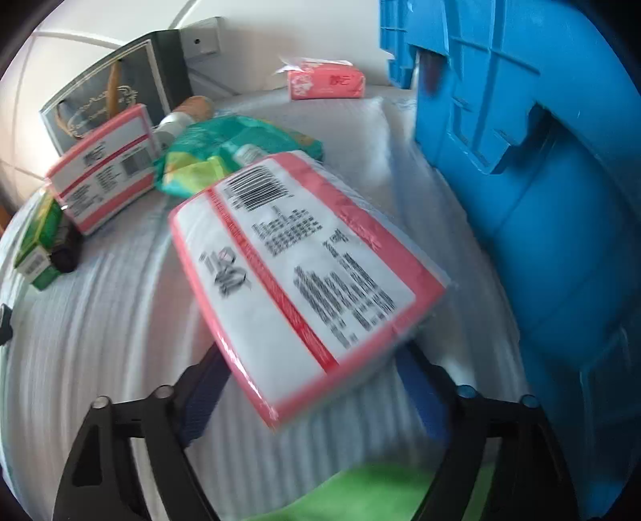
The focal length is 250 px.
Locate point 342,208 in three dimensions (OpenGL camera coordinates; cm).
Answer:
(1.2, 2.7, -10.1)

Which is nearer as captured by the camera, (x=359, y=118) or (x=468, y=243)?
(x=468, y=243)

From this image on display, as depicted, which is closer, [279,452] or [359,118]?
[279,452]

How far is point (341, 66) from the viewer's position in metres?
0.28

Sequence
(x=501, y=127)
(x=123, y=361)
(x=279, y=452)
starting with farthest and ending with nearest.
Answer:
(x=123, y=361) > (x=279, y=452) > (x=501, y=127)

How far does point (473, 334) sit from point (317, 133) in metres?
0.24

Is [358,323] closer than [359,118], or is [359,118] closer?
[358,323]

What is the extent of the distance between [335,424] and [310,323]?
5.8 cm

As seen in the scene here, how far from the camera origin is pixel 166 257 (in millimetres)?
151

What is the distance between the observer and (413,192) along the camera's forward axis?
17.6 cm

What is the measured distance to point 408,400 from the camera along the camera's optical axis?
0.329 ft

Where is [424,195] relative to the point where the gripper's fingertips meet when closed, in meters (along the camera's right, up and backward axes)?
(0.085, 0.096, -0.045)

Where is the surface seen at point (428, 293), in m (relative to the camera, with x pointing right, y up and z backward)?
(0.040, -0.007, -0.079)

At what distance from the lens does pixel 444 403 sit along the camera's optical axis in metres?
0.06

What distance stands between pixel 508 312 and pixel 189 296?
19.7 centimetres

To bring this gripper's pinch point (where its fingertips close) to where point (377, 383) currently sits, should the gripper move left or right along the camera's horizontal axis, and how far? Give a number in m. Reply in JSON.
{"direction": "right", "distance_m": 0.029}

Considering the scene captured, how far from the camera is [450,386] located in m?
0.07

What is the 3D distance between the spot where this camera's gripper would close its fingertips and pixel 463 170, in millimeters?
156

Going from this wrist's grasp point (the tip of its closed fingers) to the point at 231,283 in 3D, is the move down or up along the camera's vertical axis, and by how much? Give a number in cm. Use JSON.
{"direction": "up", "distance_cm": 3.2}

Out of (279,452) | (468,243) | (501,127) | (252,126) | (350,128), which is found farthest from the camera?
(350,128)

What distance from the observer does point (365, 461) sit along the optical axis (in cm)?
8.6

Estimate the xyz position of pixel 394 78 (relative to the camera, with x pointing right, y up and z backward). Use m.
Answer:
(0.064, 0.155, -0.146)

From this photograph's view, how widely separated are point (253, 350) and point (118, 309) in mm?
130

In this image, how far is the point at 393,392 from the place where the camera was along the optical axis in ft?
0.34

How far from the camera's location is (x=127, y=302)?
0.13 meters

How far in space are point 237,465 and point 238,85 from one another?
517 millimetres
